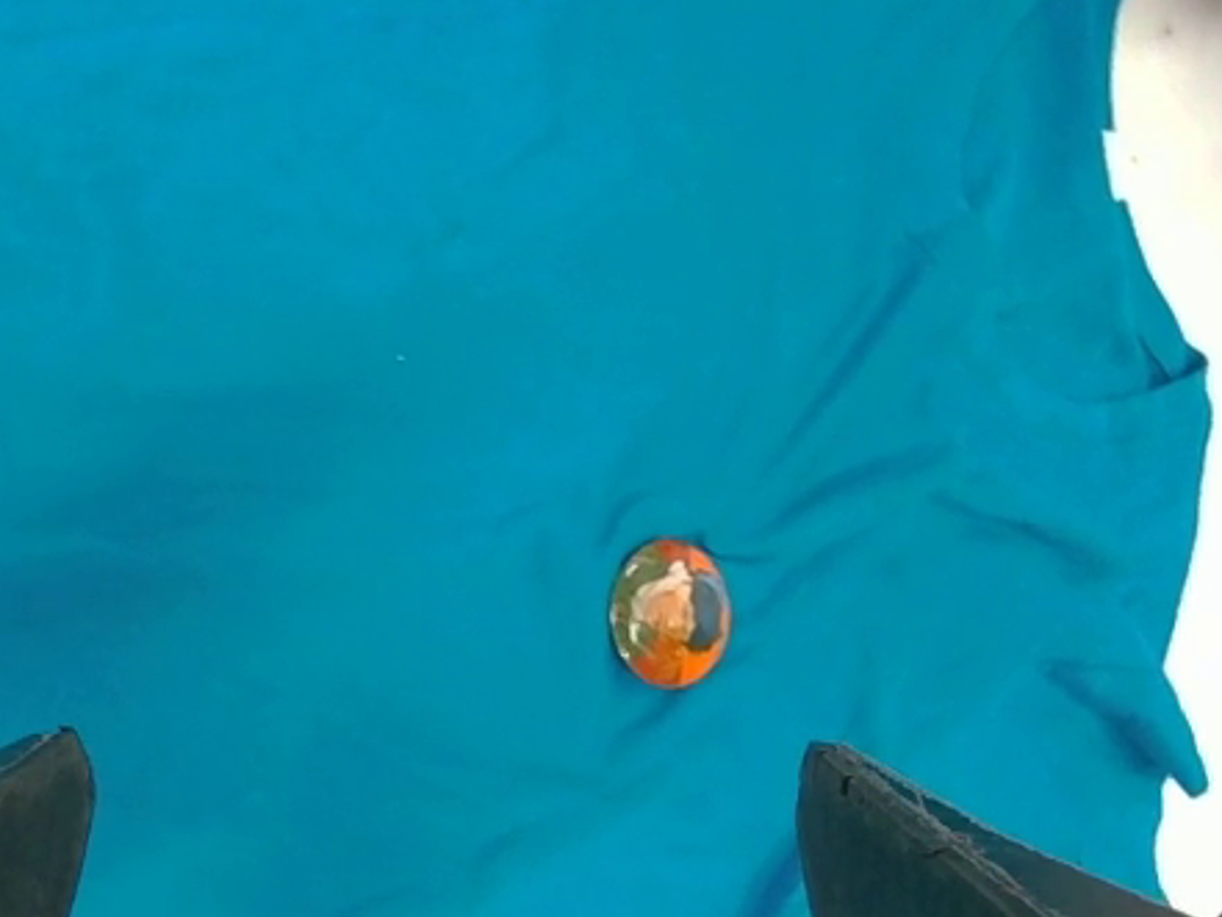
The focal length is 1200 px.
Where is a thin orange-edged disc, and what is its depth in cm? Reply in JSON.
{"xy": [671, 599], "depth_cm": 35.5}
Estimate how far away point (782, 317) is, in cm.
37.2
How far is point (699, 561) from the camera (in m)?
0.361
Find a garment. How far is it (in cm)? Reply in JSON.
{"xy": [34, 336], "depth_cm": 28.4}
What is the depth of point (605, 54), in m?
0.344
